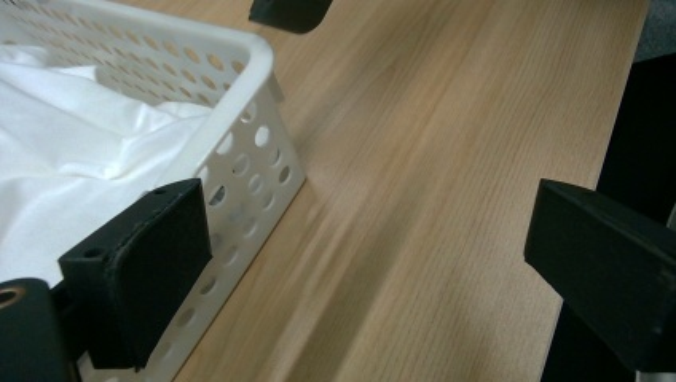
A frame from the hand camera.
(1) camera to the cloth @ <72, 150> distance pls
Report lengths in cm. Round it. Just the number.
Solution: 17
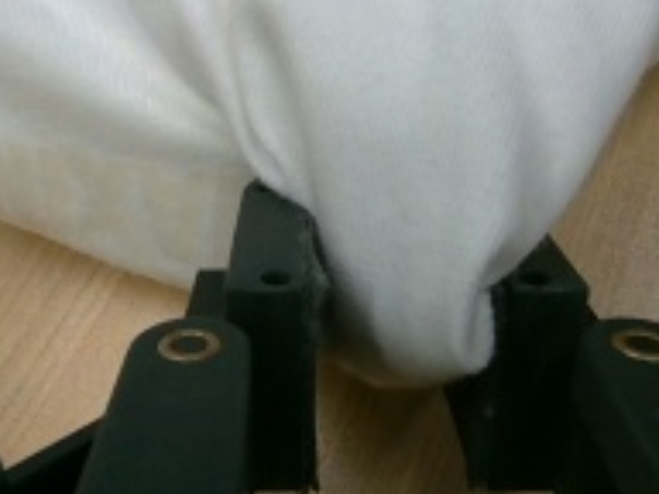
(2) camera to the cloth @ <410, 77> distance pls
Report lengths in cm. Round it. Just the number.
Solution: 8
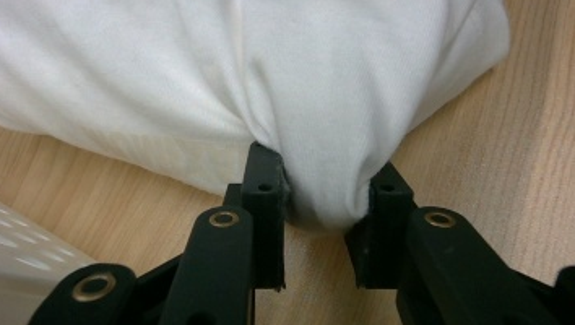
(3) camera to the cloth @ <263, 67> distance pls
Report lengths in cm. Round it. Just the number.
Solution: 8
